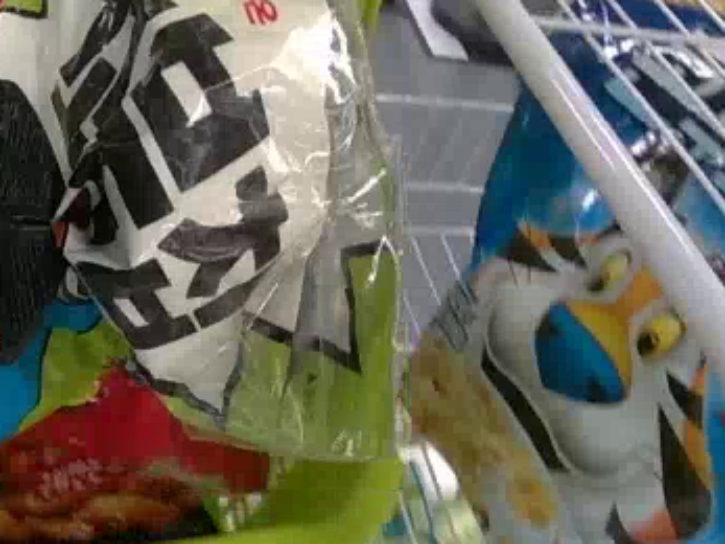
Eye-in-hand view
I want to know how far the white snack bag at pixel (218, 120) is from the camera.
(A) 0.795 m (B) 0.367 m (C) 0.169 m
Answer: C
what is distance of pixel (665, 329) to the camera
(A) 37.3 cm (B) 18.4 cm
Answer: A
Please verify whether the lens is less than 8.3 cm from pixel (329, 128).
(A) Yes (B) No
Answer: B
